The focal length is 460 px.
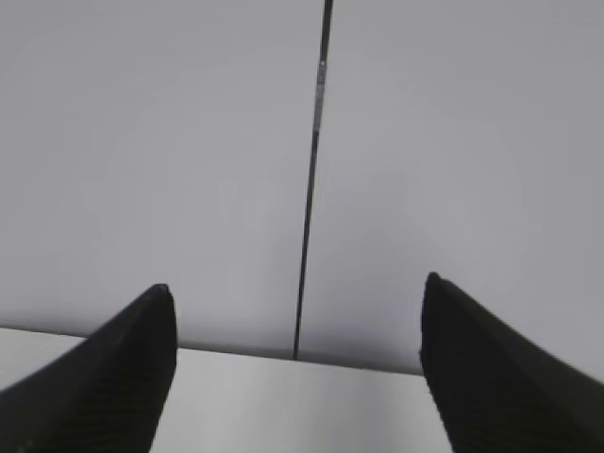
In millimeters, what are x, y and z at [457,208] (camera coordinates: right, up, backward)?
(114, 1, -346)

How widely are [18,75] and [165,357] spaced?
0.977 ft

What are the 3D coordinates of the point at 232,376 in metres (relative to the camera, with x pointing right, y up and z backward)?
(-0.063, -0.147, -0.412)

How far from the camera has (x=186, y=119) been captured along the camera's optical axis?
1.073ft

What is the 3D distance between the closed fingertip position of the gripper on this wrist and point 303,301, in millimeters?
287

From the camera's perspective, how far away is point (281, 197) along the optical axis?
0.352 meters

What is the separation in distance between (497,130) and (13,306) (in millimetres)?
456

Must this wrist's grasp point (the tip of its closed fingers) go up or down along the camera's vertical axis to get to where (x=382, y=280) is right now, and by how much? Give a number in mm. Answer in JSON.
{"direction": "down", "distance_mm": 34}

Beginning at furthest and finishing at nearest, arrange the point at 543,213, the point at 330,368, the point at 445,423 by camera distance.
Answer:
the point at 330,368 > the point at 543,213 > the point at 445,423

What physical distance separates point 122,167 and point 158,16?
115 millimetres

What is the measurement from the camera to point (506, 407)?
78 millimetres

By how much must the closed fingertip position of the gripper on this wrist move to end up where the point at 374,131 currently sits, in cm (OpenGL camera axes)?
(4.9, 7.9, -19.8)

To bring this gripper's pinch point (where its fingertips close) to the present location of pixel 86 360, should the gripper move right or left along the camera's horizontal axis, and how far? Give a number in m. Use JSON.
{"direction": "left", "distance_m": 0.037}

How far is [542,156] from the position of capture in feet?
1.050

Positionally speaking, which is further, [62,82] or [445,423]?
[62,82]

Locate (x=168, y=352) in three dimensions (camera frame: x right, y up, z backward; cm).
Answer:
(-3.2, -3.4, -11.0)

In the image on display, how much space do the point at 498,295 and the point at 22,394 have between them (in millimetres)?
376

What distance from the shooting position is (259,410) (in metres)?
0.391

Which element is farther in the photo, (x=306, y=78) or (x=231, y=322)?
(x=231, y=322)

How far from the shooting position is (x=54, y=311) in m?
0.448

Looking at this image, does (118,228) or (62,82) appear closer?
(62,82)

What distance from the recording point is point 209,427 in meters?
0.379

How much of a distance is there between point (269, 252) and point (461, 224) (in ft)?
0.500

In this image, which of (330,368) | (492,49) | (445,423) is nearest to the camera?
(445,423)

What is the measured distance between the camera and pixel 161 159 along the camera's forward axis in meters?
0.344

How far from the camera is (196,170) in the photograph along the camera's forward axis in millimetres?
346

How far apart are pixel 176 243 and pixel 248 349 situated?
0.140m
